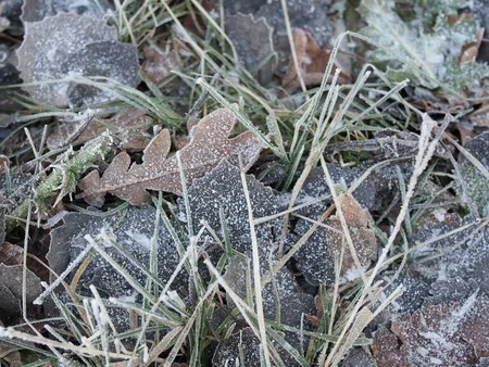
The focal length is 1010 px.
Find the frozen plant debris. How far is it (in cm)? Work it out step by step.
Pixel: (171, 165)
Edges: (82, 195), (251, 133)
Size in the image = sqrt((251 - 82)^2 + (195 - 133)^2) = 180 px
True size: about 9.0 cm
Distance from the camera = focal length * true size / size in the image = 1010 * 9.0 / 180 = 50.5 cm
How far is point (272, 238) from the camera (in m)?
0.49
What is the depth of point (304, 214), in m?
0.50
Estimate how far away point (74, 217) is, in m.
0.50
